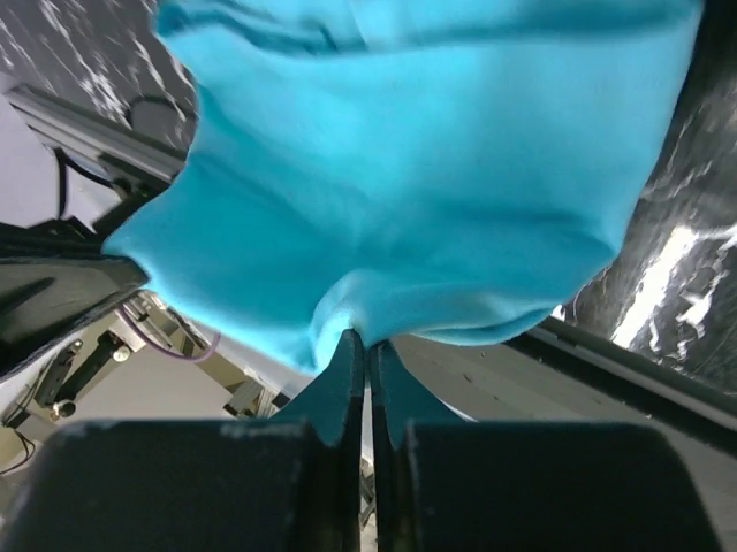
Q1. Which is the far one, the surface at (555, 185) or the surface at (225, 64)?
Options: the surface at (225, 64) | the surface at (555, 185)
A1. the surface at (225, 64)

Q2. Is the surface at (20, 307) further back in the scene than the surface at (639, 224)?
Options: Yes | No
A2. Yes

Q3. Determine whether the surface at (20, 110) is positioned farther from the camera than the surface at (88, 382).
Options: Yes | No
A3. No

Q4. What's the distance from my viewpoint to the surface at (677, 227)?
Options: 299 mm | 148 mm
A4. 148 mm

